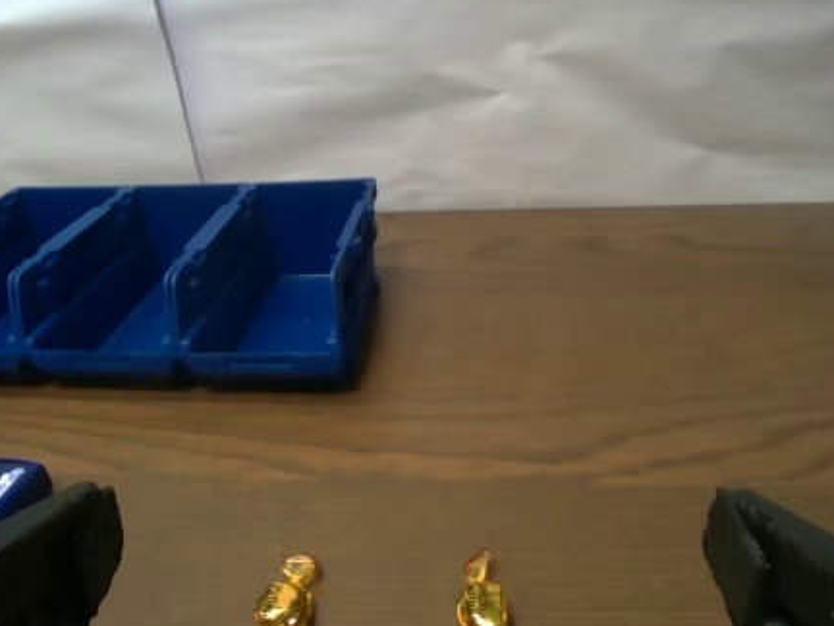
(1) How much does the wrist need to advance for the fingertips to be even with the blue tray at (138,281)?
Solution: Estimated 352 millimeters.
(2) What left-right shift would put the TCP in line with the blue tray at (138,281)?
Solution: 222 millimeters left to line up with the blue tray at (138,281).
(3) Need the left-right offset of the blue pack at (0,485) wrt the fingertips.
Solution: Close to 203 millimeters left.
(4) how far away is the blue pack at (0,485) from the camera in this shot
Solution: 300 millimeters or so.
